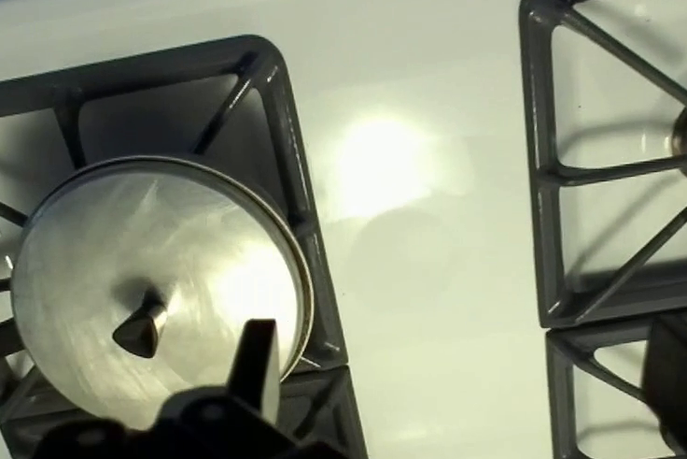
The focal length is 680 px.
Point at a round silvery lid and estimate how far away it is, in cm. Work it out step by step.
Position in the image: (160, 257)
Edge pixels: (21, 334), (289, 233)
Apparent size = √((289 - 21)² + (334 - 233)²) = 286 px
Real size ≈ 15.5 cm
Distance = focal length · real size / apparent size = 680 · 15.5 / 286 = 36.9 cm
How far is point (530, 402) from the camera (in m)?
0.514
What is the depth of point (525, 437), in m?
0.525
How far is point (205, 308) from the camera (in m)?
0.364
